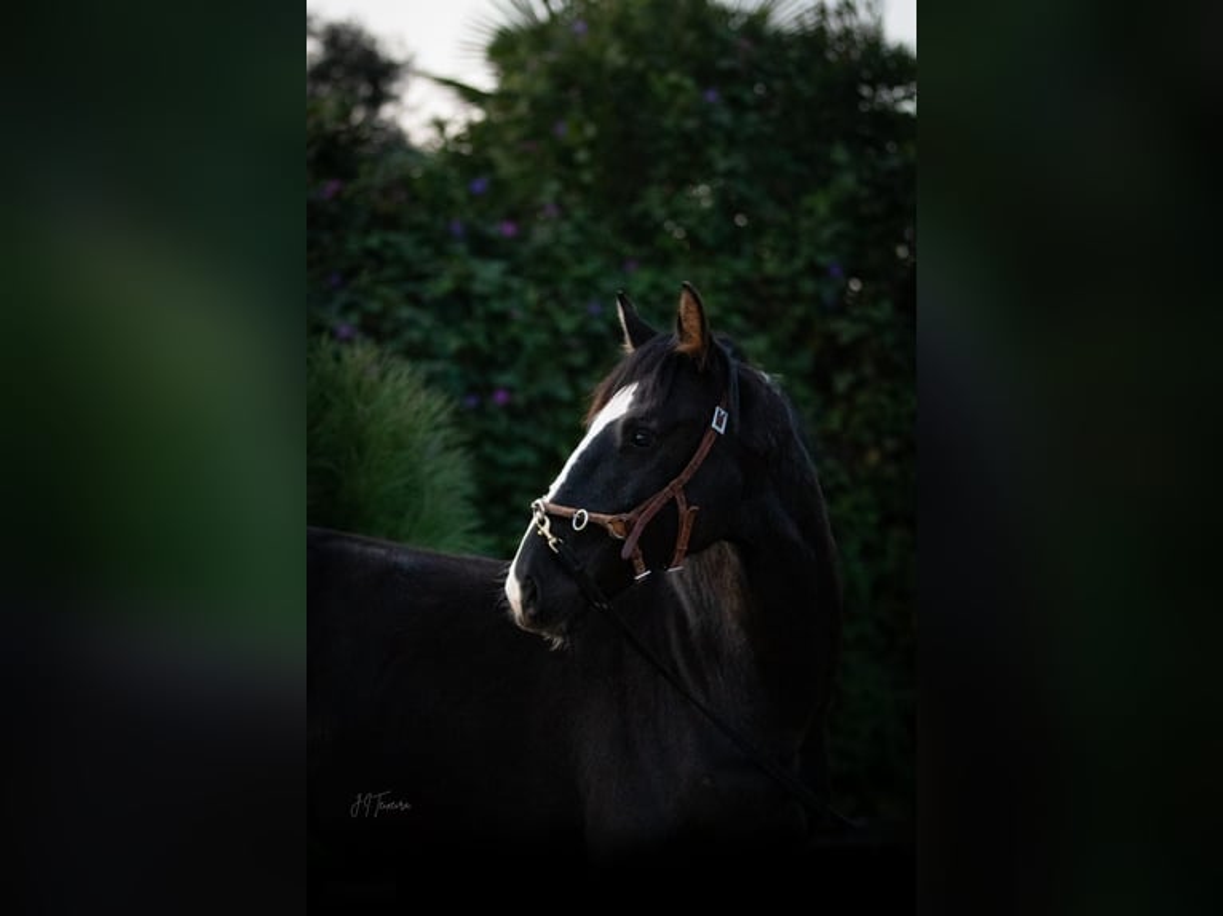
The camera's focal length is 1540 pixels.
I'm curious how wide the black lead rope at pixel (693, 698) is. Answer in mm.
17 millimeters

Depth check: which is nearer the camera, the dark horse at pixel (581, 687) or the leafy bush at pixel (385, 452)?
the dark horse

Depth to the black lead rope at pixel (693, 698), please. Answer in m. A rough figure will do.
2.99 meters

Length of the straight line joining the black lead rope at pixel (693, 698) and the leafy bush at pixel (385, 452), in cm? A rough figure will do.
118 centimeters

